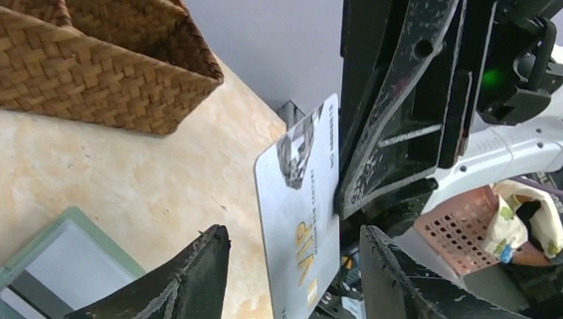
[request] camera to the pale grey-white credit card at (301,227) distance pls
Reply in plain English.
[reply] The z-distance from the camera to the pale grey-white credit card at (301,227) is 151 millimetres.
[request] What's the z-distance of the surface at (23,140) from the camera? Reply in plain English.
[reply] The distance between the lens and the surface at (23,140) is 293 millimetres.
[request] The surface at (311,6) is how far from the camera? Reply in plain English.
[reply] The image puts the surface at (311,6) at a depth of 671 millimetres.
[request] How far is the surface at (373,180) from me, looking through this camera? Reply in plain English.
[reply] The surface at (373,180) appears at a camera distance of 190 millimetres.
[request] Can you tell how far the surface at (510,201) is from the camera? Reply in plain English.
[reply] The estimated depth of the surface at (510,201) from the camera is 828 millimetres.
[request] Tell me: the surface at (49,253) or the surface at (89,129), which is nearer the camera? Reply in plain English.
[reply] Between the surface at (49,253) and the surface at (89,129), the one that comes first in depth is the surface at (49,253).
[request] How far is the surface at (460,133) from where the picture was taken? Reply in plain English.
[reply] In camera coordinates, the surface at (460,133) has a depth of 214 millimetres.
